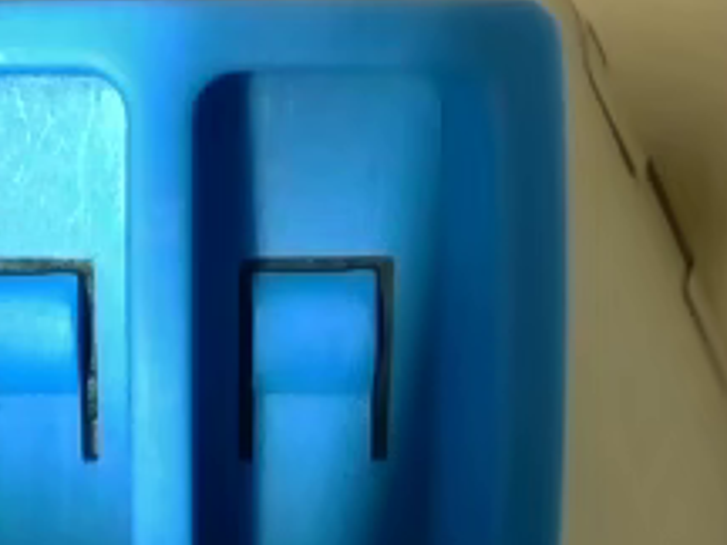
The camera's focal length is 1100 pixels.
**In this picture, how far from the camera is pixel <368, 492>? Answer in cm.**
8 centimeters

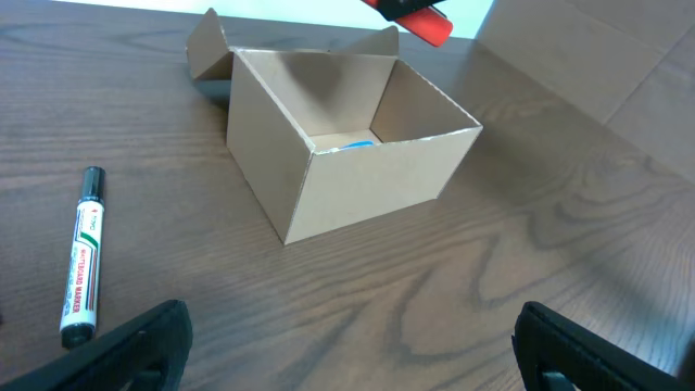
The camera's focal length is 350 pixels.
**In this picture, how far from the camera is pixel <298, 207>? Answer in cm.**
26 centimeters

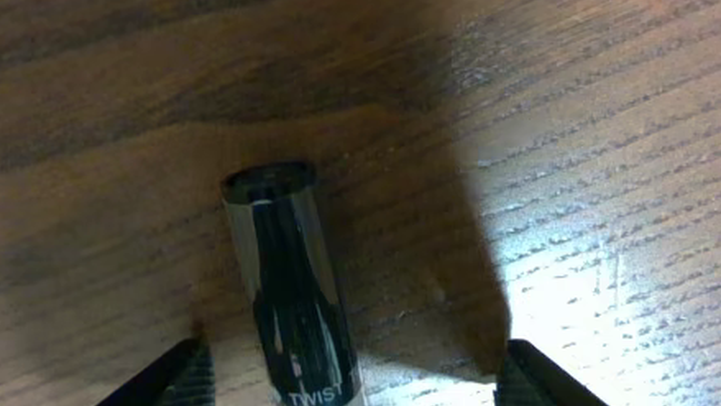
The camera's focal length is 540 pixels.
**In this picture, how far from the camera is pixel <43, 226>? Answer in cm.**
9 centimeters

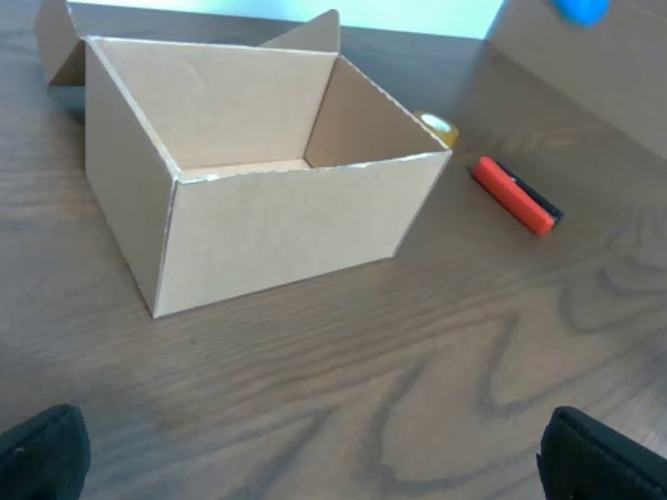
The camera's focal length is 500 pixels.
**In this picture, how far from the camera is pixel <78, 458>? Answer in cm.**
9 centimeters

